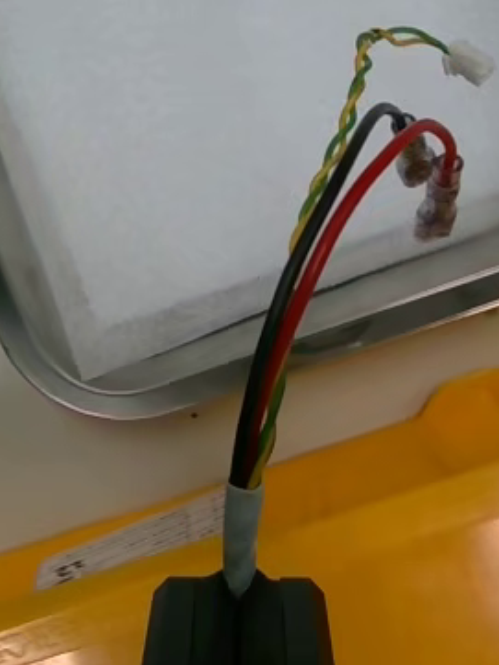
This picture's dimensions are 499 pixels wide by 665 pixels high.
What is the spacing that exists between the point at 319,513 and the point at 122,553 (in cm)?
6.7

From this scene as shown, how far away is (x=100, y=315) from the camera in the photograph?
0.787 ft

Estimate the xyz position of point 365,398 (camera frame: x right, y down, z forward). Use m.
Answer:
(0.041, 0.023, 0.262)

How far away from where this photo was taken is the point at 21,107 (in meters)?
0.22

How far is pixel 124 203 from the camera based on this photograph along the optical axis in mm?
230

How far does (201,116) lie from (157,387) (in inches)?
3.35

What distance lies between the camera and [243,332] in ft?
0.76

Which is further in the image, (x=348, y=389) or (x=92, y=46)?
(x=348, y=389)

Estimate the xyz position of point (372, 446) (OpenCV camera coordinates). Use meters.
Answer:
(0.041, 0.037, 0.248)

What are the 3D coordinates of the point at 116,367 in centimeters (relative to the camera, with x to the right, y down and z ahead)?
(-4.2, 1.1, 23.5)

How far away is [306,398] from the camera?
262mm

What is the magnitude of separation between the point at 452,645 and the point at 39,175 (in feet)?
0.77

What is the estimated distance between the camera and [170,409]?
23.0 cm

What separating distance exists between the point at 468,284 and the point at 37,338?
5.13 inches

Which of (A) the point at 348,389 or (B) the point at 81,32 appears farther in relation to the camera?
(A) the point at 348,389

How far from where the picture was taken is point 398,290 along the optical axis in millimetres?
221

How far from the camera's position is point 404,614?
0.29 meters

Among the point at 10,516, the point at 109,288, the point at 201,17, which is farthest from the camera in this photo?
the point at 10,516

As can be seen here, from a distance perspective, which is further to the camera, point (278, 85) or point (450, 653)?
point (450, 653)

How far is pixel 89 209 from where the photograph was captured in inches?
9.07

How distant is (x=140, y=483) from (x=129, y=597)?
2.63 inches

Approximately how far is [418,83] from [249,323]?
91mm

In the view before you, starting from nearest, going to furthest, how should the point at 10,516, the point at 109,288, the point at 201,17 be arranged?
the point at 201,17, the point at 109,288, the point at 10,516
